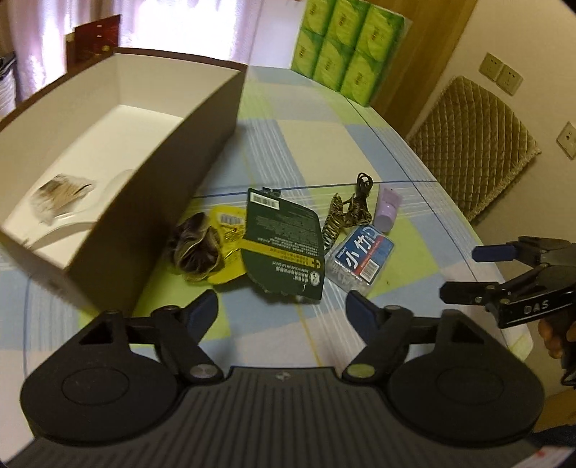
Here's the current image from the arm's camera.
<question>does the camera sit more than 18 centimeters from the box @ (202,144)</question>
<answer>Yes.</answer>
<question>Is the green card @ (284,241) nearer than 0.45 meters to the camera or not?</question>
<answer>Yes.</answer>
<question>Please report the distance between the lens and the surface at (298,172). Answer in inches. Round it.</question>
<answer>Approx. 15 inches.</answer>
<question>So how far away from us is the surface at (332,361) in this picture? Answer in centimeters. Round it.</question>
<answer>Approx. 23 centimeters.</answer>
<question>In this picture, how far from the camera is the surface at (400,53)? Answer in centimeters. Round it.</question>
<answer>Approx. 69 centimeters.</answer>
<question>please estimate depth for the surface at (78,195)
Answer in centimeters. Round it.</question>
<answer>Approx. 26 centimeters.</answer>
